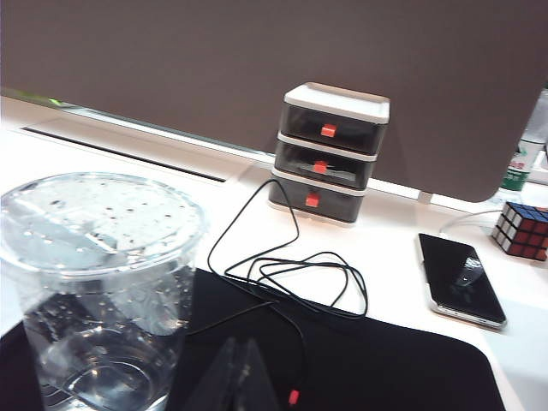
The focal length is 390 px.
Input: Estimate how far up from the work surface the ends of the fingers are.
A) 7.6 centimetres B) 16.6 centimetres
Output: B
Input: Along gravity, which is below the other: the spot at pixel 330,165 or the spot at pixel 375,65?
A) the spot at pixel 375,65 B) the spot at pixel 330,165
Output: B
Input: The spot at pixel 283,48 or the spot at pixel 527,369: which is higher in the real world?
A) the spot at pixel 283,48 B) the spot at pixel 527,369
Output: A
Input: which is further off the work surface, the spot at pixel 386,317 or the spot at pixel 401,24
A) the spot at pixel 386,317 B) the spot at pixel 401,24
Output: B
